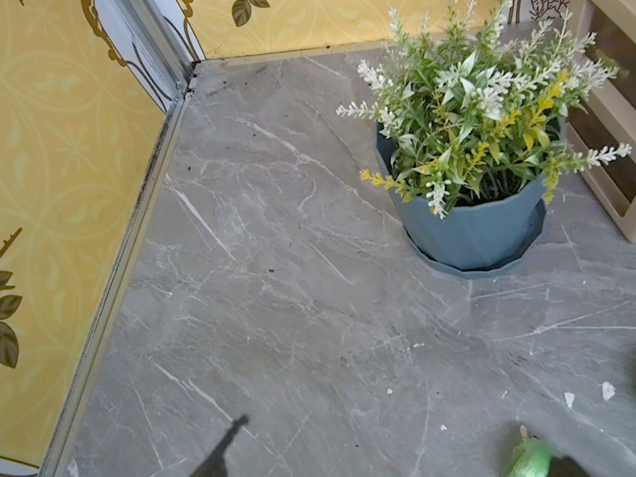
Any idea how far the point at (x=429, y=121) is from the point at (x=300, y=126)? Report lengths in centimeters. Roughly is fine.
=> ~28 cm
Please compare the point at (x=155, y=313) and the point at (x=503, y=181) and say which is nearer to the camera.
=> The point at (x=503, y=181)
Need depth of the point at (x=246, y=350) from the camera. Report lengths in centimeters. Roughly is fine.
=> ~40 cm
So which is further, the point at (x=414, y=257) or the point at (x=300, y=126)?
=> The point at (x=300, y=126)
